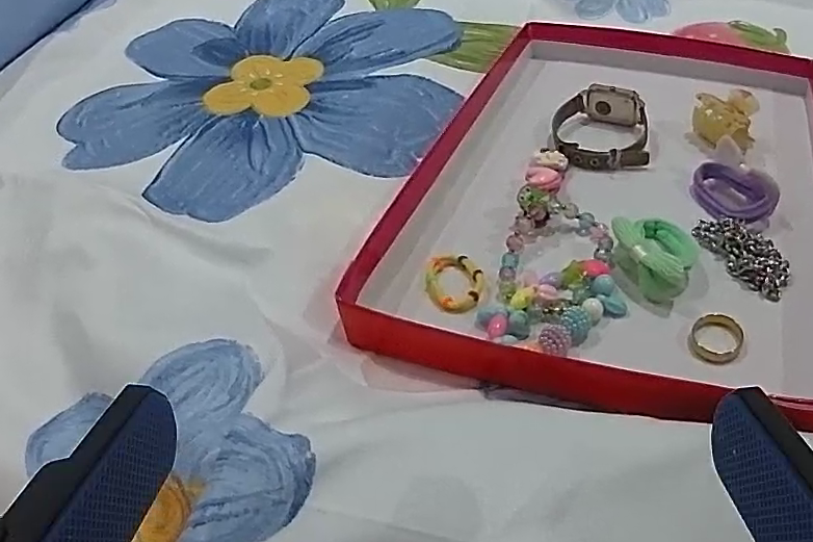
How much jaw opening does the watch at pixel (604,104) require? Tell me briefly.
About 0.060 meters across.

the depth at the watch at pixel (604,104)? Tell me briefly.
0.377 meters, roughly.

